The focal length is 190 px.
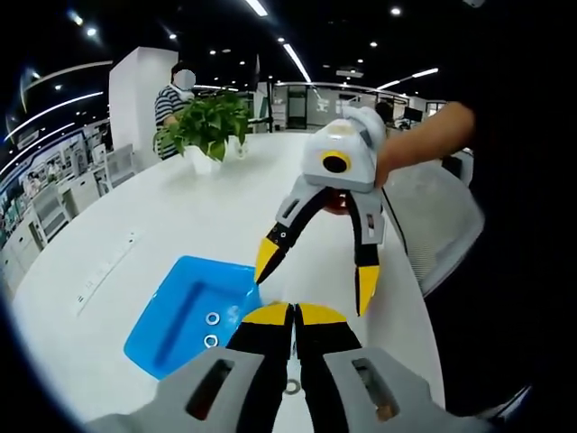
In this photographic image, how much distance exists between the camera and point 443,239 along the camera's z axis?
25.3 centimetres

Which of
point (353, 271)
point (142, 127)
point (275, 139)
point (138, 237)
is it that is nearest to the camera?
point (353, 271)

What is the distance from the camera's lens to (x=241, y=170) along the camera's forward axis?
0.72 meters

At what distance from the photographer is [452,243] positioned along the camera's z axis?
22.7cm

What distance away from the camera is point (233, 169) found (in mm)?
733

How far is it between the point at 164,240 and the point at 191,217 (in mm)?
97

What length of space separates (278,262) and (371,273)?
0.326ft

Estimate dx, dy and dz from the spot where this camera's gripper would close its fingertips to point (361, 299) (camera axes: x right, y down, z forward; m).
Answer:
(0.062, 0.019, 0.043)

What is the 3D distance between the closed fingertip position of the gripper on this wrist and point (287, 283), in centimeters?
15.6

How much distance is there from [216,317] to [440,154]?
396 mm

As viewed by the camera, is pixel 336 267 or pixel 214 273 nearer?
pixel 214 273

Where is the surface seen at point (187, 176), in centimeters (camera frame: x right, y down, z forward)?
(-43.6, -16.9, 68.9)

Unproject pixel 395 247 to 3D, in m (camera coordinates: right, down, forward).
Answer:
(0.198, 0.059, 0.327)

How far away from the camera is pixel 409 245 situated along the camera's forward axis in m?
0.32

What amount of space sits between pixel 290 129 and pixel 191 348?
6358 millimetres

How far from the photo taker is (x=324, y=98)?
5121 millimetres

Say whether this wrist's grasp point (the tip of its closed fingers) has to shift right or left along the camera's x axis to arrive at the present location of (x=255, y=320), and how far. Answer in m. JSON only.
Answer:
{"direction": "left", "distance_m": 0.022}

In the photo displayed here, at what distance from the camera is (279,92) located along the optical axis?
17.183 ft

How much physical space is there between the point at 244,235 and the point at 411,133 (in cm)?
34.4

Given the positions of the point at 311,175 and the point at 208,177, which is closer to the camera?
the point at 311,175

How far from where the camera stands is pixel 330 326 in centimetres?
7.7

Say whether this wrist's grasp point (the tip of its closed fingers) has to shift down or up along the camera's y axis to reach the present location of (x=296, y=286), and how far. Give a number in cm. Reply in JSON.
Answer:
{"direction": "down", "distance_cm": 4.1}

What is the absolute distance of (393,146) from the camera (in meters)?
0.23

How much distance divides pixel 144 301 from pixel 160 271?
0.07 meters

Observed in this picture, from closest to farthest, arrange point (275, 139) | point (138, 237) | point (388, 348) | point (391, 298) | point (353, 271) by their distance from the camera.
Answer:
point (388, 348) → point (391, 298) → point (353, 271) → point (138, 237) → point (275, 139)

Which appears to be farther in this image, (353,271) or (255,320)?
(353,271)

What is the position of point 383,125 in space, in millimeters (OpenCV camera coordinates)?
(90, -91, 158)
